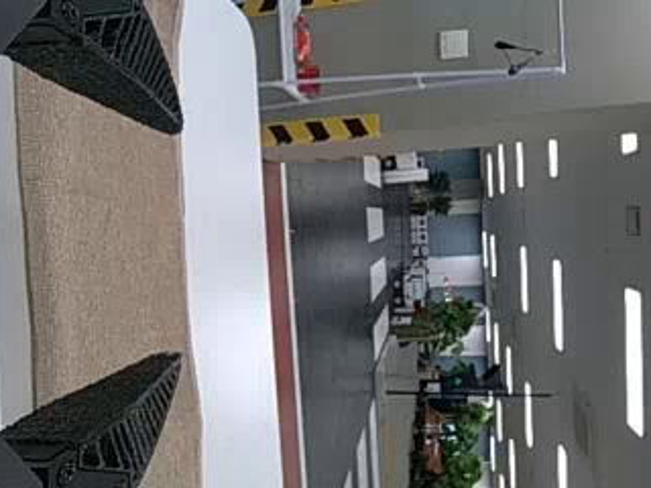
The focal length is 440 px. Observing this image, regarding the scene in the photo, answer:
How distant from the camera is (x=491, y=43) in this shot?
6.221 feet

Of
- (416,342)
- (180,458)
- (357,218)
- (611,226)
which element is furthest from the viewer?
(416,342)

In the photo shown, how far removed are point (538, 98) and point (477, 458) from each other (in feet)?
29.010

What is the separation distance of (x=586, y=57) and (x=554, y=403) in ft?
19.018

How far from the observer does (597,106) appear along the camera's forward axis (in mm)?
1810

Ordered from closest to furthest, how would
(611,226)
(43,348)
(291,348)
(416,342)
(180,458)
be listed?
1. (43,348)
2. (180,458)
3. (291,348)
4. (611,226)
5. (416,342)

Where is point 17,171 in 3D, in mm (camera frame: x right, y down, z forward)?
(-183, -43, 273)

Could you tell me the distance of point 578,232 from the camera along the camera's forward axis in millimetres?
4919

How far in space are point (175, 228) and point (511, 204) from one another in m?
8.470

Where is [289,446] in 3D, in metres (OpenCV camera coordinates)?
(-0.238, 1.386, 3.034)

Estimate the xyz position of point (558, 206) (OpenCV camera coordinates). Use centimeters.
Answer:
(315.7, -51.0, 573.8)

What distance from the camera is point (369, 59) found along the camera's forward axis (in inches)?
80.59

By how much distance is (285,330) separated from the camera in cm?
305.8

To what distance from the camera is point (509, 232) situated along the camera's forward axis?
8.034 meters

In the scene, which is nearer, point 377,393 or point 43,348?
point 43,348

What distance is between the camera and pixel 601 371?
4.374 metres

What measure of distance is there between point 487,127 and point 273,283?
1604 mm

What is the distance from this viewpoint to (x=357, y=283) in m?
5.591

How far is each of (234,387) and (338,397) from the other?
409.5 cm

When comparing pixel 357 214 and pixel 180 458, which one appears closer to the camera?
pixel 180 458

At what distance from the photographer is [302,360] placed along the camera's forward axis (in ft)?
11.189

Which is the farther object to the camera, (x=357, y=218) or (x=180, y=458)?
(x=357, y=218)

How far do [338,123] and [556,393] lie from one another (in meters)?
5.822
